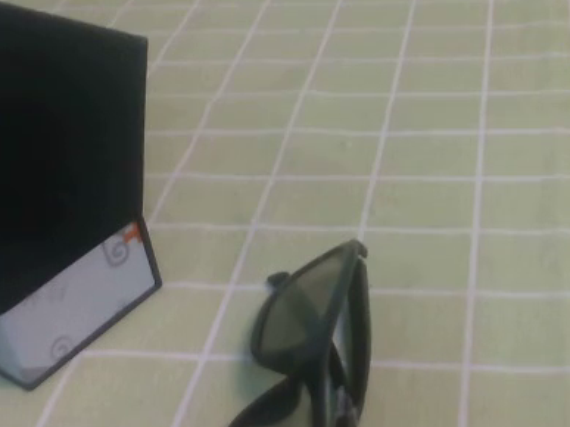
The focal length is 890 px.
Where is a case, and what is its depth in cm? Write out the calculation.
Position in the image: (24, 227)
Edge pixels: (33, 11), (33, 387)
Apparent span = 387 - 11 = 376 px
Actual span ≈ 14.3 cm
Distance = focal length * actual span / apparent span = 890 * 14.3 / 376 = 33.8 cm
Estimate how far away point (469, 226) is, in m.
0.40
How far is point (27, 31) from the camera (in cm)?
34.2
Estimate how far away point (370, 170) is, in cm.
44.3
